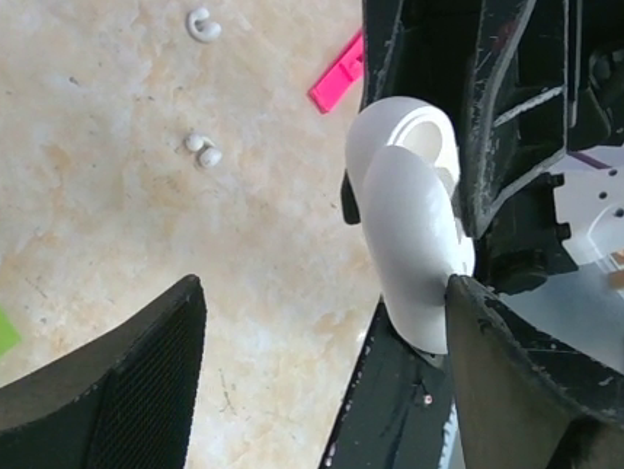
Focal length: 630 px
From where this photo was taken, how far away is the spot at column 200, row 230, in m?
Roughly 0.450 meters.

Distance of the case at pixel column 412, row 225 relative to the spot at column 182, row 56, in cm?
Roughly 38.7 centimeters.

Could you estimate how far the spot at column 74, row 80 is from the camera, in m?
Roughly 0.412 meters.

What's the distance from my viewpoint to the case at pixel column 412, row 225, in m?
Roughly 0.138 meters.

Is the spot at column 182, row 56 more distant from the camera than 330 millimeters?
Yep.

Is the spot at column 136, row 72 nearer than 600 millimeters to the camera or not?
Yep.

